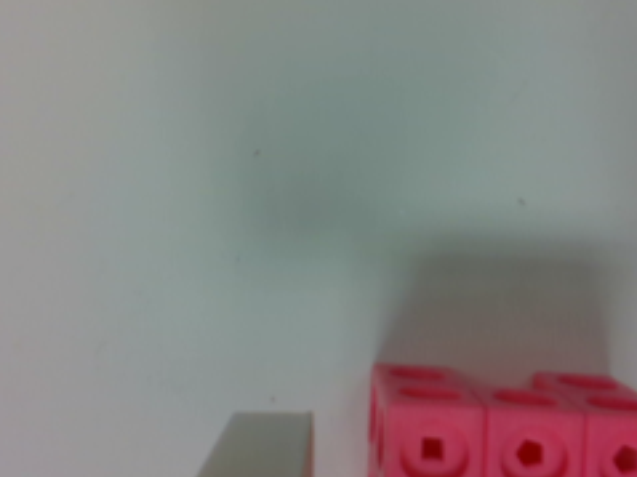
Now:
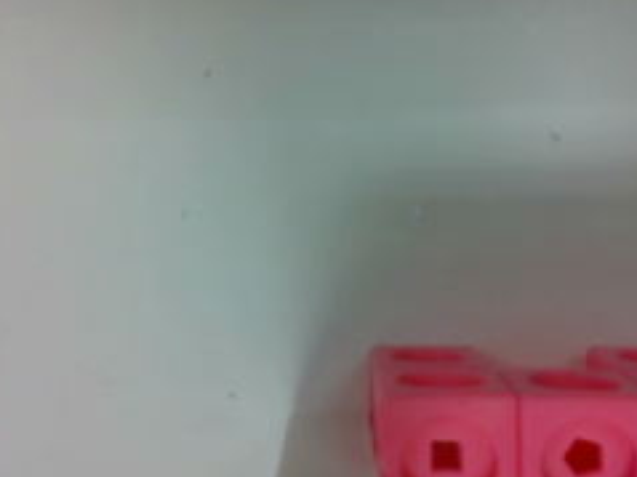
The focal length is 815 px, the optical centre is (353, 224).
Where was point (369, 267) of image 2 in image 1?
[379, 305]
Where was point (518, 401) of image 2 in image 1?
[485, 411]
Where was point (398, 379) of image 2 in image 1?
[399, 391]
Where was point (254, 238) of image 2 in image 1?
[293, 280]
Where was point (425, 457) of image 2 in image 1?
[417, 448]
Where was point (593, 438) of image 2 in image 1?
[536, 440]
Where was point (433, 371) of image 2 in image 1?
[425, 388]
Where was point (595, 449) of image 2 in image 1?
[538, 447]
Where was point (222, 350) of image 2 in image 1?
[265, 364]
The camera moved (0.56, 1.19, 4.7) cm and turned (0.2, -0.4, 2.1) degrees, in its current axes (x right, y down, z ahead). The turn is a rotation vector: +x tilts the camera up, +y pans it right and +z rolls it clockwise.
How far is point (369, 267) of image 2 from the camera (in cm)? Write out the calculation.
Match in image 1: (379, 305)
Lens distortion: small
Corrected for the turn = (379, 305) rotated by (-0.2, 0.4, -2.1) degrees = (388, 307)
Disparity in y = 307 - 267 = 40 px
Pixels from centre = 307 - 224 = 83 px
Depth = (focal length * move down - pixels from centre * move ahead) / disparity = (815 * 1.19 - 83 * 4.7) / 40 = (969.85 - 390.1) / 40 = 579.75 / 40 = 14.5 cm
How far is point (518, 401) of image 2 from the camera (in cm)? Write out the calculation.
Match in image 1: (485, 411)
Lens distortion: small
Corrected for the turn = (485, 411) rotated by (-0.2, 0.4, -2.1) degrees = (498, 409)
Disparity in x = 498 - 518 = -20 px
Pixels from centre = 498 - 353 = 145 px
Depth = (focal length * move right - pixels from centre * move ahead) / disparity = (815 * 0.56 - 145 * 4.7) / (-20) = (456.4 - 681.5) / (-20) = -225.1 / (-20) = 11.3 cm
